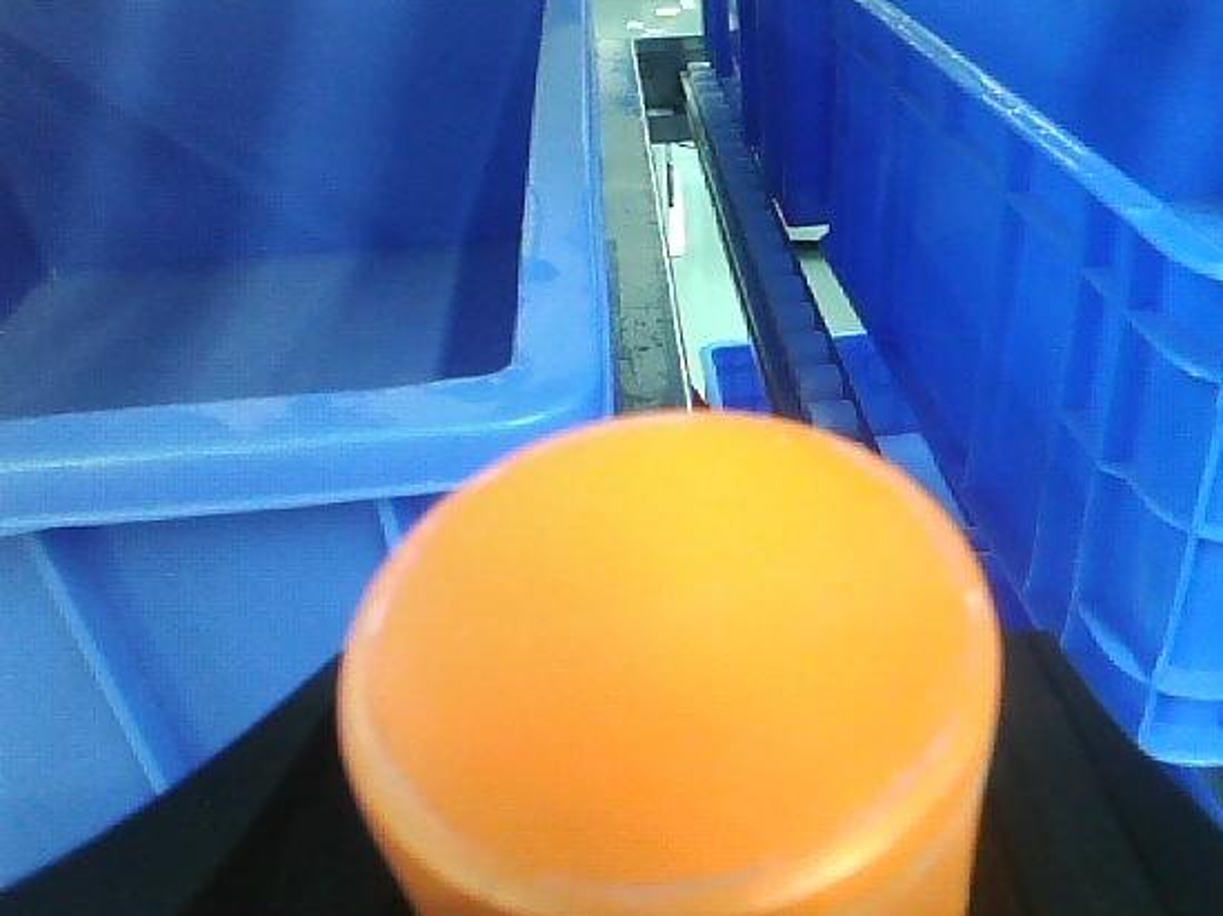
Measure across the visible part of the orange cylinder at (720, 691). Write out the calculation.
True size ≈ 4.6 cm
Endpoints: (339, 691), (1001, 691)
Size in pixels = 1001 - 339 = 662 px
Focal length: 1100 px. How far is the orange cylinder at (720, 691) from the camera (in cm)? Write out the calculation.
Distance from the camera = focal length · true size / size in pixels = 1100 · 4.6 / 662 = 7.6 cm
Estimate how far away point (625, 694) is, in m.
0.074
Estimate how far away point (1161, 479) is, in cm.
27.9
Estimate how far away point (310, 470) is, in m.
0.182
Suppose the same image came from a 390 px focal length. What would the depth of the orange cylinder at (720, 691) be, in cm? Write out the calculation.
Distance from the camera = focal length · true size / size in pixels = 390 · 4.6 / 662 = 2.7 cm
